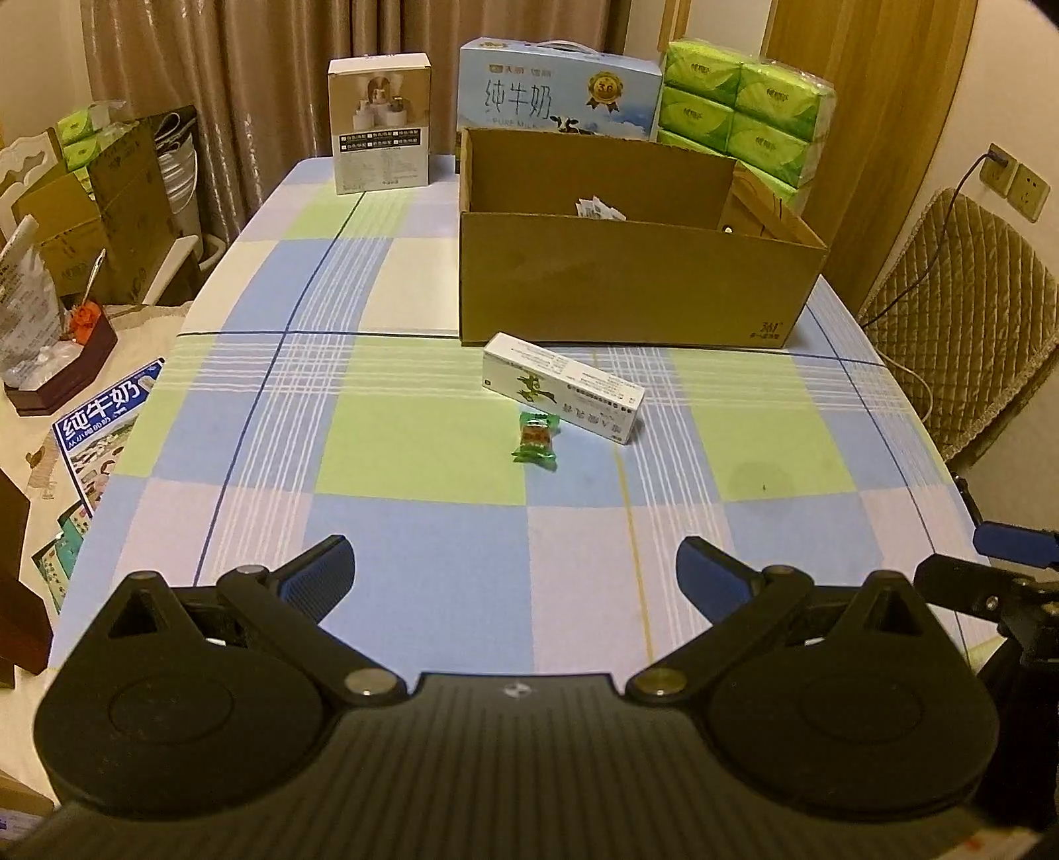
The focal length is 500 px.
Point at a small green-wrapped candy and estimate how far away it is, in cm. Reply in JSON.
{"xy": [538, 438], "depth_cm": 35.3}
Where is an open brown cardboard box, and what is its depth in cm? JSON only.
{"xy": [636, 292], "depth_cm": 39.8}
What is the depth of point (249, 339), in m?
0.415
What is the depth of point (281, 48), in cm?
107.6
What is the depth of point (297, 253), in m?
0.510
